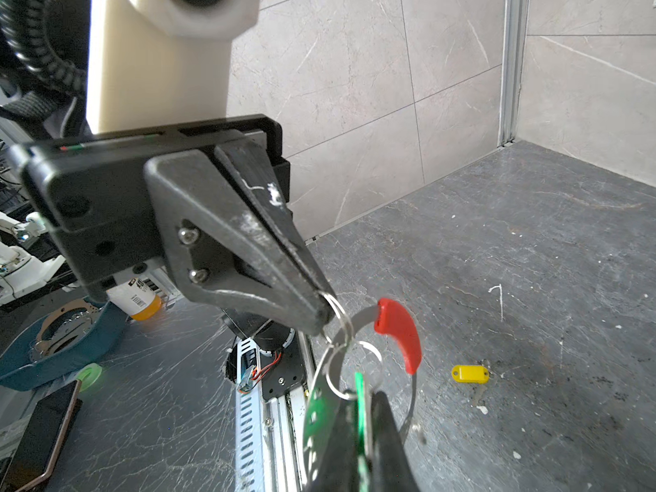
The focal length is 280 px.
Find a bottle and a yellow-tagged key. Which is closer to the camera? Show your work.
Bottle: at (131, 295), depth ≈ 62.0 cm
Yellow-tagged key: at (464, 373), depth ≈ 38.2 cm
Comparison: 38.2 < 62.0
Closer: yellow-tagged key
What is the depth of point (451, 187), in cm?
71.3
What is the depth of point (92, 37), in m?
0.086
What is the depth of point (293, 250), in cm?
10.6
